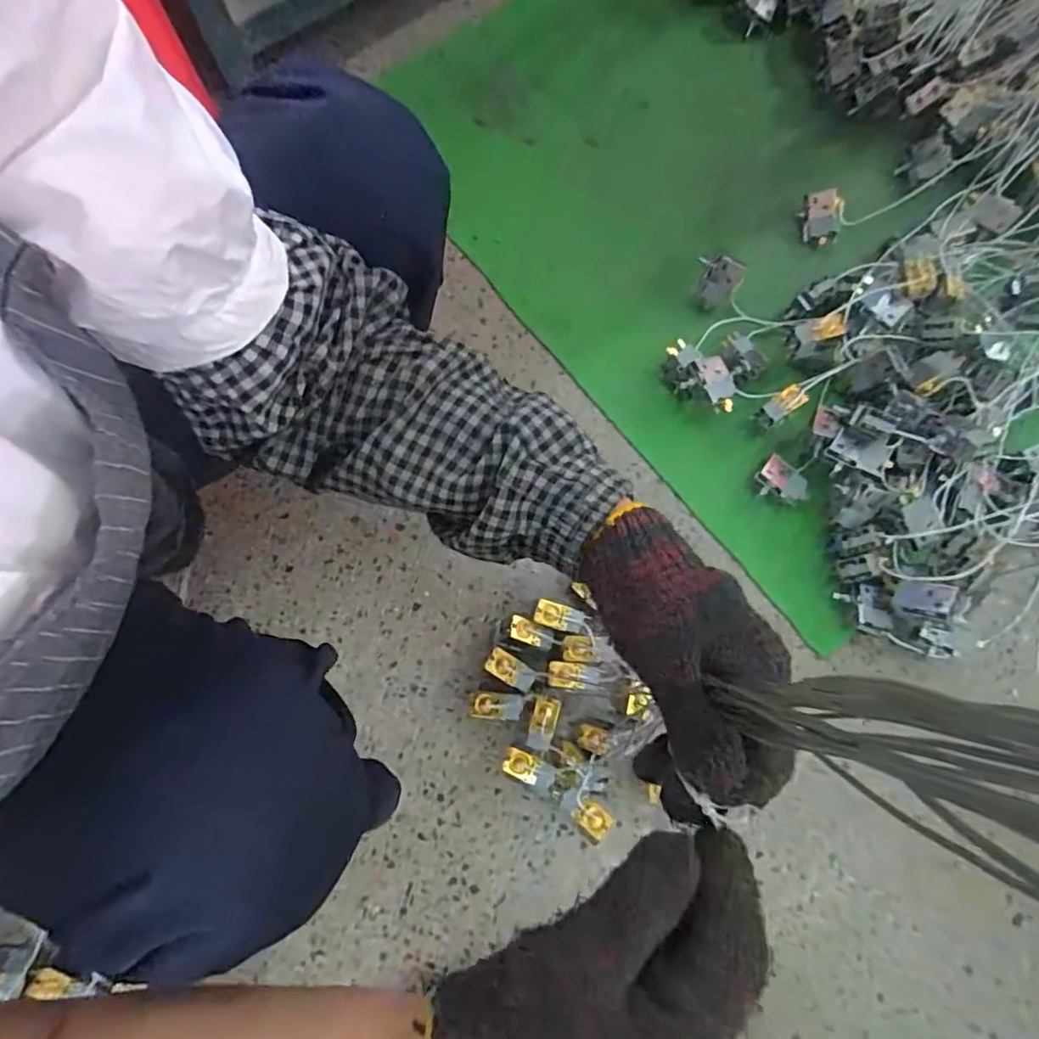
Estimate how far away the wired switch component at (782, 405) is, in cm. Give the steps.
Opposite edges: (757, 422), (804, 388)
True span ≈ 6.2 cm
Apparent span = sqrt((804 - 757)^2 + (422 - 388)^2) = 58 px
Focal length ≈ 590 px
Depth = focal length * true span / apparent span = 590 * 6.2 / 58 = 63.1 cm
